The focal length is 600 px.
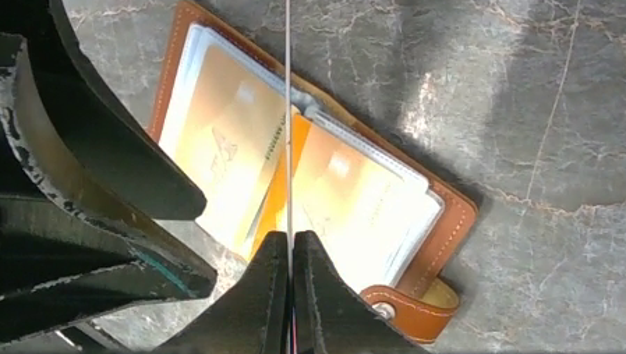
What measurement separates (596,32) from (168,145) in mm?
194

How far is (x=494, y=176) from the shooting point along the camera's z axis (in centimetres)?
21.8

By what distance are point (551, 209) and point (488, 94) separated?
0.05 meters

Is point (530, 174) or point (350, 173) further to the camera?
point (350, 173)

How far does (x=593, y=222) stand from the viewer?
203 millimetres

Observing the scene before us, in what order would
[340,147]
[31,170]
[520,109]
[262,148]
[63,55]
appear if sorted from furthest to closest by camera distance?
1. [262,148]
2. [340,147]
3. [520,109]
4. [63,55]
5. [31,170]

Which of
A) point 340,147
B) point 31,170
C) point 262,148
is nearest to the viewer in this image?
point 31,170

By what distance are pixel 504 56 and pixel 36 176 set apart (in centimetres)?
14.8

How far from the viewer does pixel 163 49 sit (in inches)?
11.44

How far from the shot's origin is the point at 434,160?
228 mm

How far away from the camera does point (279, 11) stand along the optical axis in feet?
0.81

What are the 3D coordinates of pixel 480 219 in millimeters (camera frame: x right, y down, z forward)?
(62, 16, 226)

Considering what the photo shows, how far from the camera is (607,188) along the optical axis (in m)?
0.20

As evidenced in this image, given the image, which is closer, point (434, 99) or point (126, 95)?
point (434, 99)

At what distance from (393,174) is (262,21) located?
0.09m

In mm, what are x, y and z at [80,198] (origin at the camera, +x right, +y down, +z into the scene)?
(-62, 6, 157)

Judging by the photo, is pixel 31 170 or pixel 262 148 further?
pixel 262 148

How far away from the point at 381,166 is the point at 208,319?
0.485 feet

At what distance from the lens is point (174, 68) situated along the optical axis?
0.28 metres

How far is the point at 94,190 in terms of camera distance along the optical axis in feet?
0.55

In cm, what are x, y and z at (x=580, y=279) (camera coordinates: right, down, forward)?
(9.3, 3.6, 21.2)

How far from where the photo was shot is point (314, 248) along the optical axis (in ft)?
0.42

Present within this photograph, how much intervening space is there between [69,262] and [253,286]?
10.1 cm
